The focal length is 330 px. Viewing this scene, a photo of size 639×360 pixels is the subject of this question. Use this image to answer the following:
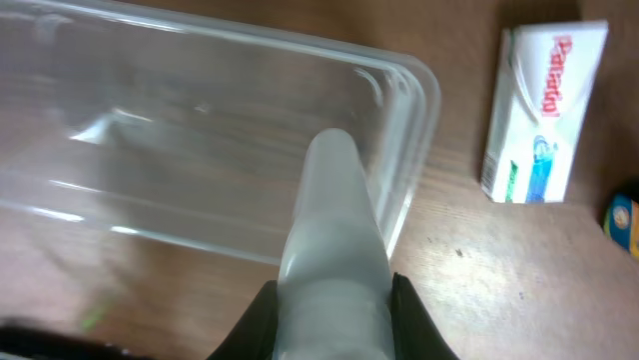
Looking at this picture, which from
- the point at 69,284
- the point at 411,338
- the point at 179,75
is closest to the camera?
the point at 411,338

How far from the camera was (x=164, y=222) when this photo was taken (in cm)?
32.6

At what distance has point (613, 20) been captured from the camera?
21.6cm

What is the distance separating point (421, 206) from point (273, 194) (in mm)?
134

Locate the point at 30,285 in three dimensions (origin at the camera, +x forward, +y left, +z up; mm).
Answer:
(386, 345, -128)

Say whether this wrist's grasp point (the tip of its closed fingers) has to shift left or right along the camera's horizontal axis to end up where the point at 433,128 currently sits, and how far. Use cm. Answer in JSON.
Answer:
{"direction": "right", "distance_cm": 9.4}

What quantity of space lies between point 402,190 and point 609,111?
161 mm

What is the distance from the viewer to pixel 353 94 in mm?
256

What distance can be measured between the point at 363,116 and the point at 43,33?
27.4cm

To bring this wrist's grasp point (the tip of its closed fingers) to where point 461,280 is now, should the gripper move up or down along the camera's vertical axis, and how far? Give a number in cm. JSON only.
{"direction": "down", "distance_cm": 6.3}

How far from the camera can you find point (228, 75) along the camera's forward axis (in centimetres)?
26.2

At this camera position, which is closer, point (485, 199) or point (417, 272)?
point (485, 199)

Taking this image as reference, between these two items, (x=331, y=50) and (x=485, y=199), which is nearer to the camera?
(x=331, y=50)

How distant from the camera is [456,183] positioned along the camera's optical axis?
274mm

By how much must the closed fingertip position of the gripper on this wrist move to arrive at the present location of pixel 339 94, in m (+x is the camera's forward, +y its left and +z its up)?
(0.162, -0.019, 0.102)

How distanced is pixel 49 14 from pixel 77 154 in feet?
0.394

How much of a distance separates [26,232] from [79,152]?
0.441 feet

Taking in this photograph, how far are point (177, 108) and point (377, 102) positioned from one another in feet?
0.557

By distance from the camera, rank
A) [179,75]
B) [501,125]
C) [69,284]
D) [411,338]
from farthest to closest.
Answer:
[69,284], [179,75], [501,125], [411,338]

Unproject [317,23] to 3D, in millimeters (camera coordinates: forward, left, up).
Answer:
(239, 0, 115)

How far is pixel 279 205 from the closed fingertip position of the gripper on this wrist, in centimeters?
21.1

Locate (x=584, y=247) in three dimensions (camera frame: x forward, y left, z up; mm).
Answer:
(282, -236, -60)

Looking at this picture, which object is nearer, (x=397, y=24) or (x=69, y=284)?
(x=397, y=24)

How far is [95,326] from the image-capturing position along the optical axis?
1.319 feet

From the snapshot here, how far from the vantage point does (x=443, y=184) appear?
0.275 metres

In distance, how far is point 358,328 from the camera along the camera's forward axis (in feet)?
0.223

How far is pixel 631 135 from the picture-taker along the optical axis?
243 mm
